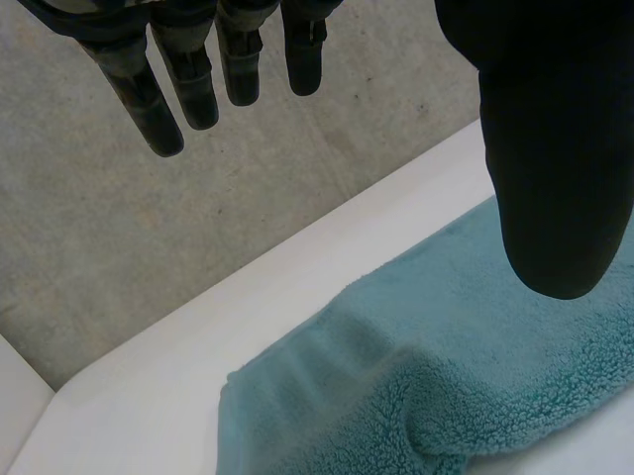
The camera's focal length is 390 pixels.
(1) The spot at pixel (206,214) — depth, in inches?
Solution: About 25.1 in.
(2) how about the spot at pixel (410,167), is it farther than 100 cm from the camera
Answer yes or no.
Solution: no
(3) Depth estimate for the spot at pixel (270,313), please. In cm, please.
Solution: 49.9 cm or so.
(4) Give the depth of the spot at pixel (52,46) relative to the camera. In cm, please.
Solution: I'd say 53.7 cm.
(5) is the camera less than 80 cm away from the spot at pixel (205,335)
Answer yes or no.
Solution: yes
